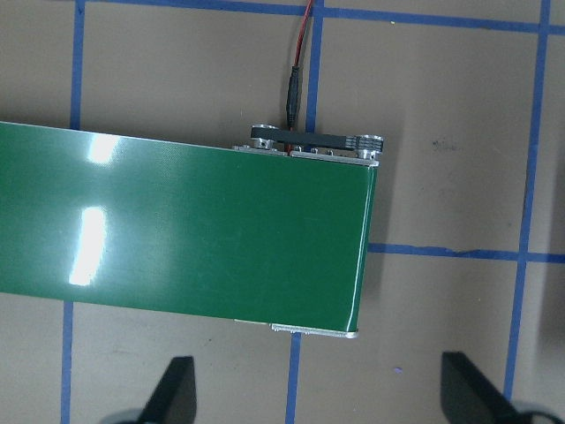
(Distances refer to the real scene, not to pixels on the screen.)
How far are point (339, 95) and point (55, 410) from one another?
0.458 m

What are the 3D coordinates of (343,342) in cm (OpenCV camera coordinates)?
(6.3, 14.2, 44.5)

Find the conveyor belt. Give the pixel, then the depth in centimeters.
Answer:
[177,238], 36.9 centimeters

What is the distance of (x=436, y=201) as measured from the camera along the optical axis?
436 millimetres

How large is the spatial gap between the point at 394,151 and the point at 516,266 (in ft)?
0.605

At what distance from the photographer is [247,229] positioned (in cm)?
36.8

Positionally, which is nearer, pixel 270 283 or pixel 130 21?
pixel 270 283

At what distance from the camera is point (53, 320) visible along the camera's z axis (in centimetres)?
43.7

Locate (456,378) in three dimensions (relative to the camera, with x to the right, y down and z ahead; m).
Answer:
(0.055, 0.054, 0.132)

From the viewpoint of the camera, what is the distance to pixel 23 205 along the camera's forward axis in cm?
36.3

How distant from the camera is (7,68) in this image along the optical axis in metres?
0.416

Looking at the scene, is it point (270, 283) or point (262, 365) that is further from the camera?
point (262, 365)

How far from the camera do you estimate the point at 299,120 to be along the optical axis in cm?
42.6

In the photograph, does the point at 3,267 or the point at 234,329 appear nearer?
the point at 3,267

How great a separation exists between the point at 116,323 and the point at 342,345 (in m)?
0.245

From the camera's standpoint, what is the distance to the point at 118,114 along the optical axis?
16.62 inches

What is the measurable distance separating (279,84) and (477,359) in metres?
0.368

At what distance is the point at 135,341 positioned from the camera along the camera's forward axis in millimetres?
440
